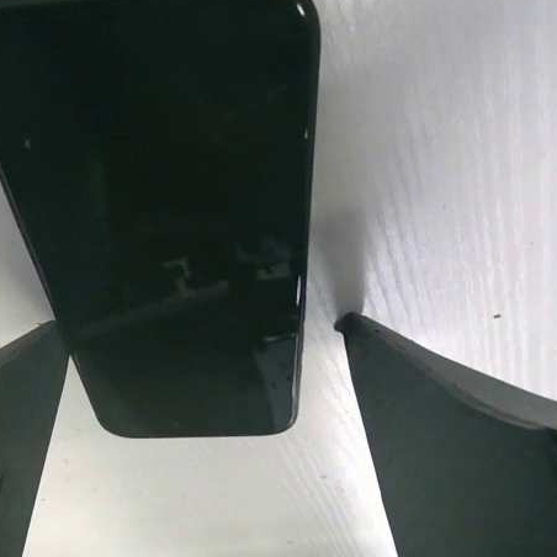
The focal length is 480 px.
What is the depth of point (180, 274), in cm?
12.8
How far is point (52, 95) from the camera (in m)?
0.10
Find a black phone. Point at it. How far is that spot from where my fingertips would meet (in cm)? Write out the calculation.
Where the fingertips would meet: at (205, 324), depth ≈ 14.9 cm
Black phone: at (143, 106), depth ≈ 10.0 cm
Forward = object depth - fingertip depth = 10.0 - 14.9 = -4.9 cm
Right of the fingertips ≈ -1.2 cm
Down from the fingertips ≈ -5.1 cm
Total distance = sqrt(forward^2 + right^2 + down^2) = sqrt((-4.9)^2 + (-1.2)^2 + (-5.1)^2) = 7.2 cm
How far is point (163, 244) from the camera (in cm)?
12.2
